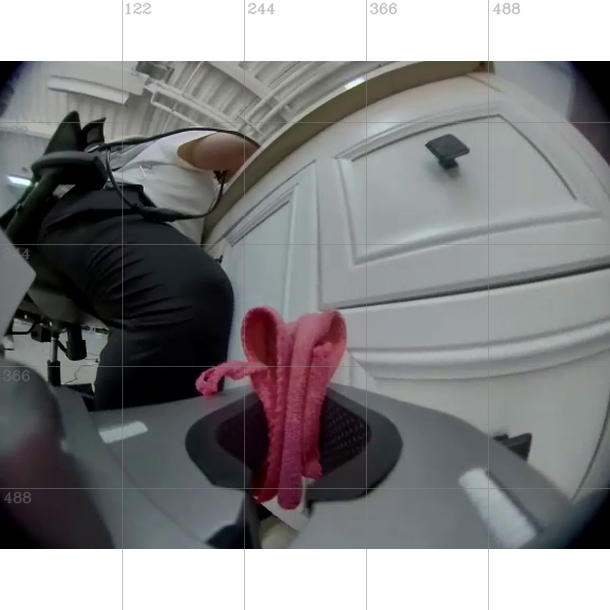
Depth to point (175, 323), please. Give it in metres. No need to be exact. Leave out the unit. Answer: 0.16
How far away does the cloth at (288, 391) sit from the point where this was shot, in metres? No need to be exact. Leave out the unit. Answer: 0.08
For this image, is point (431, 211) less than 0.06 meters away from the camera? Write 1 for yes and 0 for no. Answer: 0
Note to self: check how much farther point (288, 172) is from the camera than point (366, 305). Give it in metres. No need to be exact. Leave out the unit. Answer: 0.11
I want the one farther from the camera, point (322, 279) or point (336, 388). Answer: point (322, 279)
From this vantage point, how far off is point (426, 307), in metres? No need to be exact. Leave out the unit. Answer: 0.09
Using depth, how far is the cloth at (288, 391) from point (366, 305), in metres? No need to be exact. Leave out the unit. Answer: 0.08
